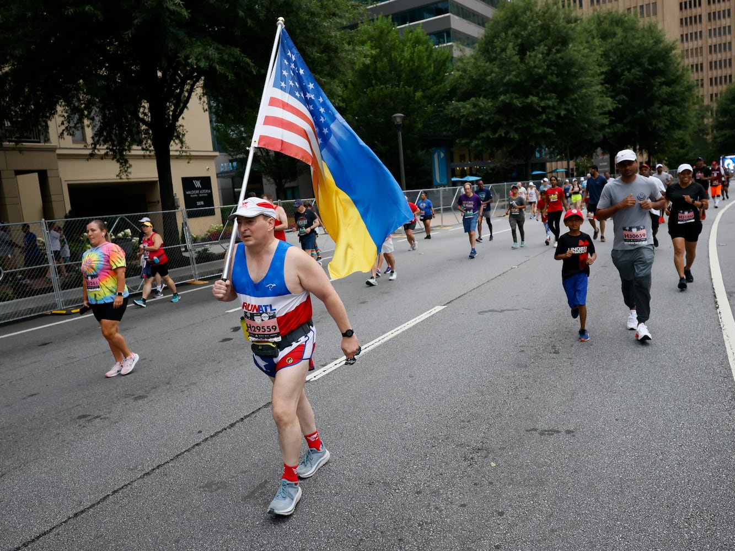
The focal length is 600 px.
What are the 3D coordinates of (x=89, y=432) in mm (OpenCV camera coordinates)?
(-2329, 1317, 5078)

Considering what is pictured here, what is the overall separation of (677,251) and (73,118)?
22587mm

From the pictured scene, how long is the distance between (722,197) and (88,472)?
3678cm

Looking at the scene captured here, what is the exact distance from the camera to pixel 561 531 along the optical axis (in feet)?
10.2

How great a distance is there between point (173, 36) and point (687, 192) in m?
10.5

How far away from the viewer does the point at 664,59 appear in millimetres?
45474

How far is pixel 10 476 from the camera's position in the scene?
4348mm

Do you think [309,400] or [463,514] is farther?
[309,400]

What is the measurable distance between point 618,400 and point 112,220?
1257 cm

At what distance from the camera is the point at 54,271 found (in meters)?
12.6

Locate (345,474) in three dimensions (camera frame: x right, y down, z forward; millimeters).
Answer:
(-143, 1294, 3921)

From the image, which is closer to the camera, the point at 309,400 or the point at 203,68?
the point at 309,400

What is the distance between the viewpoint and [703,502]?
3.30 meters

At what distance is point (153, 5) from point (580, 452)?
11.8m

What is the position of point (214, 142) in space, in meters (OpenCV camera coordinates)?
(-15.09, -13.12, 59.56)

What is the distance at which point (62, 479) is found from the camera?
4.23 metres

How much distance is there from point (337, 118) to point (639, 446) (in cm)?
357

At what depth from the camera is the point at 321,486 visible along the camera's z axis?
3793 mm

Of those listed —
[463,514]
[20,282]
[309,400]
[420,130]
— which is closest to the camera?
[463,514]

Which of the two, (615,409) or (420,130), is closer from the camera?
(615,409)

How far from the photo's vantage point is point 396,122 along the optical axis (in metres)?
26.4

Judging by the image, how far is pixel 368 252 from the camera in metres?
4.93

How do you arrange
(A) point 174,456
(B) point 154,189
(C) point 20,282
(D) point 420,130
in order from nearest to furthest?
(A) point 174,456 → (C) point 20,282 → (B) point 154,189 → (D) point 420,130
